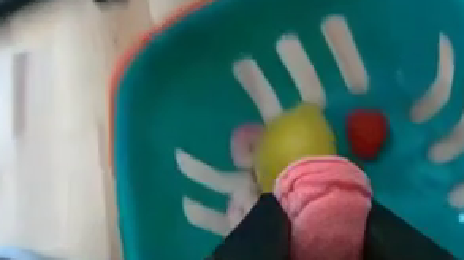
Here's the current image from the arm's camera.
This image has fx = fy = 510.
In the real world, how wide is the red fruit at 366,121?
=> 2.1 cm
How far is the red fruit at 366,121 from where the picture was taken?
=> 27.4 cm
